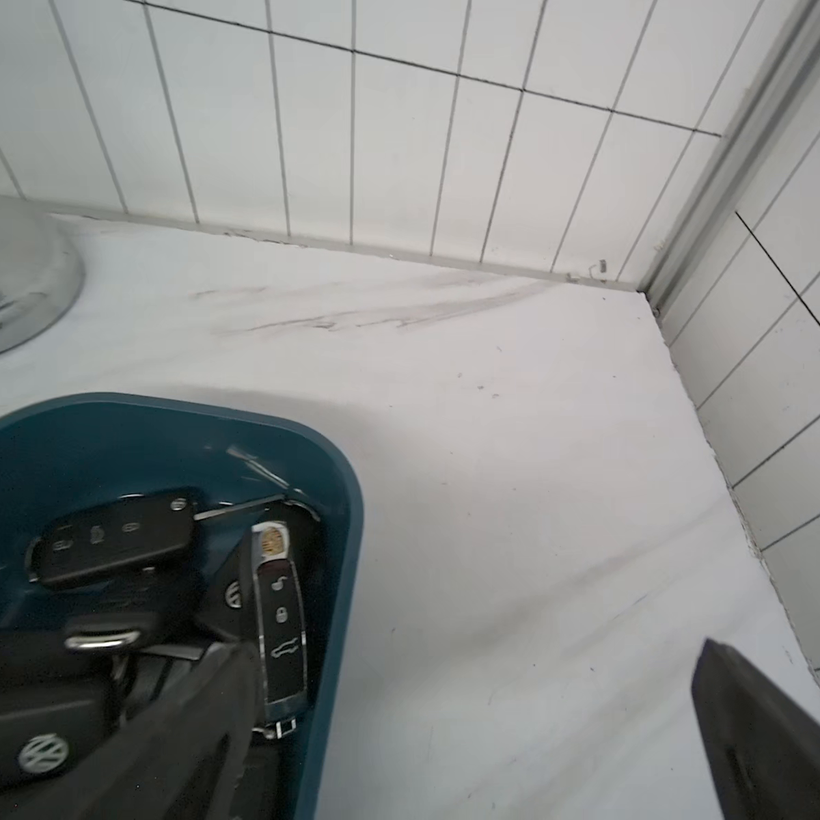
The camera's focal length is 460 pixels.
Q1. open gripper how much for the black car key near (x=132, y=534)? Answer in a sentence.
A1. The estimated width of the black car key near (x=132, y=534) is 33 millimeters.

